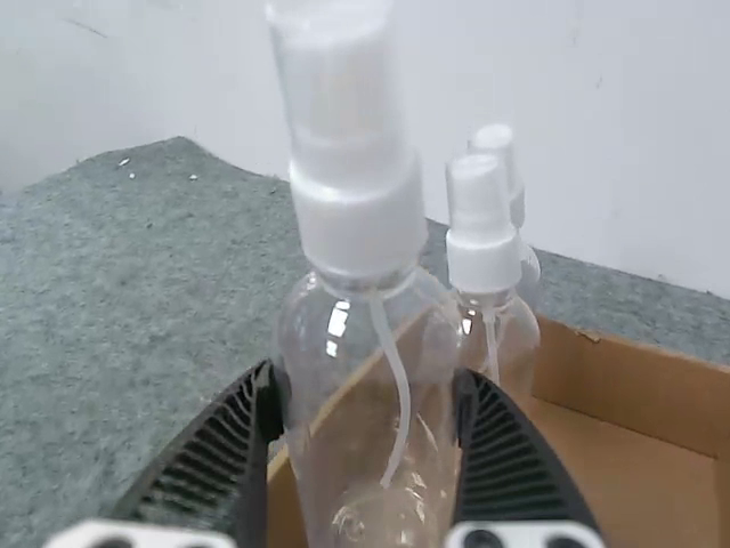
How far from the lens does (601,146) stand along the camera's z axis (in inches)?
16.35

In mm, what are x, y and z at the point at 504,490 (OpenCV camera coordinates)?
(22, 36, 87)

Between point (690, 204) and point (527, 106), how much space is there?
0.488 ft

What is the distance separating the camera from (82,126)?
2.593 ft

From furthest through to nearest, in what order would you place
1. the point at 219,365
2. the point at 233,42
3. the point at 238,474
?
the point at 233,42 > the point at 219,365 > the point at 238,474

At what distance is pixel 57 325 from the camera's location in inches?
13.10

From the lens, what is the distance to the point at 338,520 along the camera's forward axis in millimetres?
130

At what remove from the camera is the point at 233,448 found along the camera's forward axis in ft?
0.319

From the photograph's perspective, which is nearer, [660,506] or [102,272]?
[660,506]

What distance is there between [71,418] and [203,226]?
8.22 inches

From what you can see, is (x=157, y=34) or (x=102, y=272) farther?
(x=157, y=34)

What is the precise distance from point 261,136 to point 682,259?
1.476 ft

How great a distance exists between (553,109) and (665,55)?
3.35 inches

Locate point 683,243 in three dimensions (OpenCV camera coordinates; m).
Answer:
(0.246, -0.025, 0.411)

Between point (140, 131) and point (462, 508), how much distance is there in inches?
29.81

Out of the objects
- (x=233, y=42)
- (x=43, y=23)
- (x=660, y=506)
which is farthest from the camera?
(x=43, y=23)

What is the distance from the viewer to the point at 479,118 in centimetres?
45.9

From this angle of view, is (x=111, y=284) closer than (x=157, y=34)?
Yes

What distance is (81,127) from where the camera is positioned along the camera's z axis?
794 millimetres

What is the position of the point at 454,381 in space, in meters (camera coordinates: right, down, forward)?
(0.018, 0.025, 0.119)

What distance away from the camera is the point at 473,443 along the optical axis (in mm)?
100

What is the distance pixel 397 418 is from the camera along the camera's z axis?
11.6 centimetres

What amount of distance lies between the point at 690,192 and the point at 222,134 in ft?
1.657
